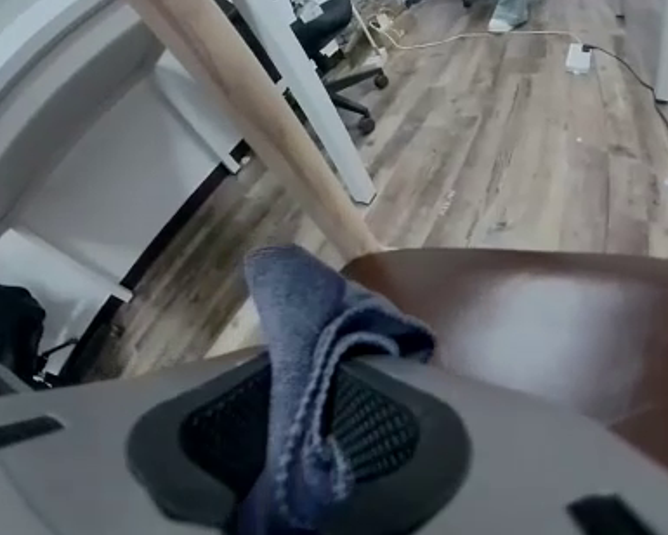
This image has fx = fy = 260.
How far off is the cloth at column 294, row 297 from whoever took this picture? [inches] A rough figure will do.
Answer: Roughly 4 inches.
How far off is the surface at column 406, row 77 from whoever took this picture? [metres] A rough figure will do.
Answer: 1.05 metres.
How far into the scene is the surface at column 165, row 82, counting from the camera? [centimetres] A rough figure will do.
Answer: Its depth is about 90 centimetres.
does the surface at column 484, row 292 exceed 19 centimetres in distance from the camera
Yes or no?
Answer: no
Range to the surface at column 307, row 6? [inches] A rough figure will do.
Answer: I'd say 28 inches.
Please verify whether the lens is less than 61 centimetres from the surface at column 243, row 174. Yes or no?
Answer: no
